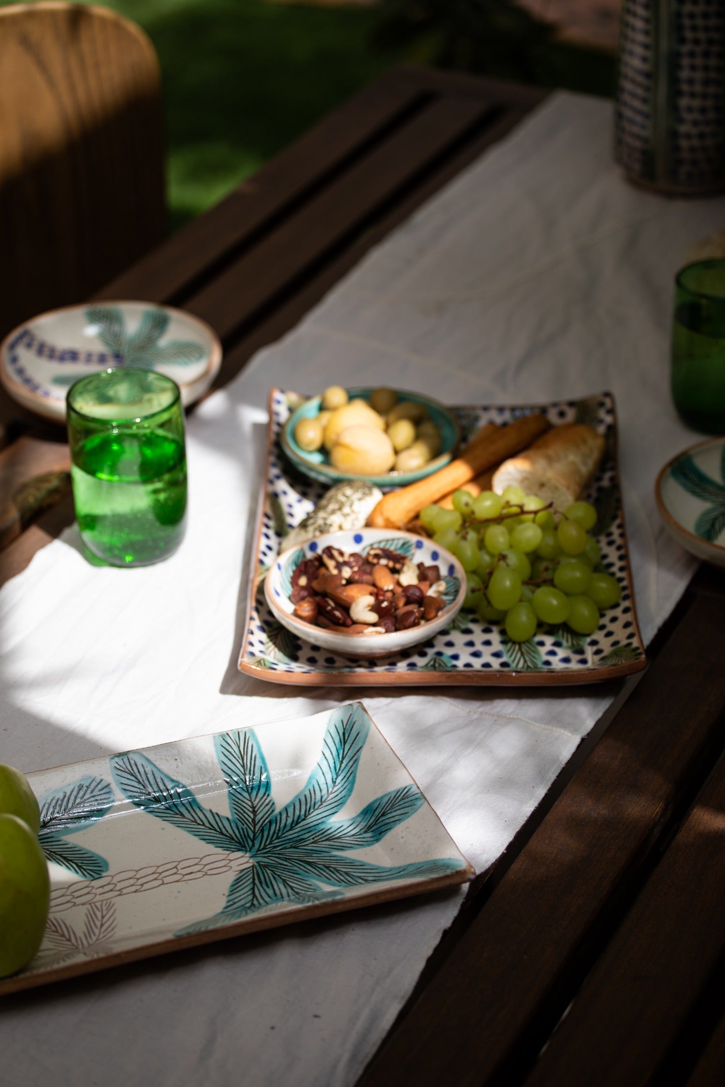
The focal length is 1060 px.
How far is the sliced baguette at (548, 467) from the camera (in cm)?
112.0
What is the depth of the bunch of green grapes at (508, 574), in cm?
99.2
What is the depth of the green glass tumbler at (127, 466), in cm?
100.8
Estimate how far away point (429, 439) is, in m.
1.170
